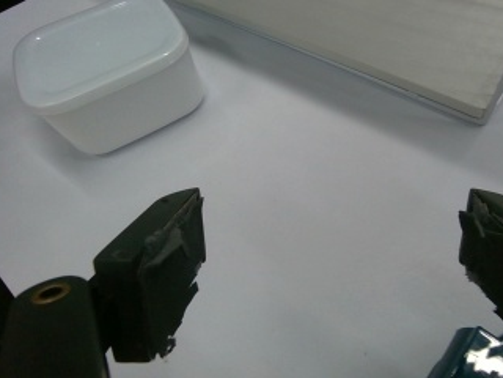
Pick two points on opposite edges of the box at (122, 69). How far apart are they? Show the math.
Physical span ≈ 11.3 cm
Opposite edges: (32, 106), (187, 44)
Span in pixels = √((187 - 32)² + (106 - 44)²) = 167 px
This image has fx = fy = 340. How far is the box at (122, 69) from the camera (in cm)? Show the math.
Depth = focal length · physical span / span in pixels = 340 · 11.3 / 167 = 23.0 cm
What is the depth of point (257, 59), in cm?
33.1
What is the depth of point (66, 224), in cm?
25.1
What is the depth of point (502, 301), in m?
0.080
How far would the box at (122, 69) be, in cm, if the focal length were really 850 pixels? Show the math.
Depth = focal length · physical span / span in pixels = 850 · 11.3 / 167 = 57.5 cm
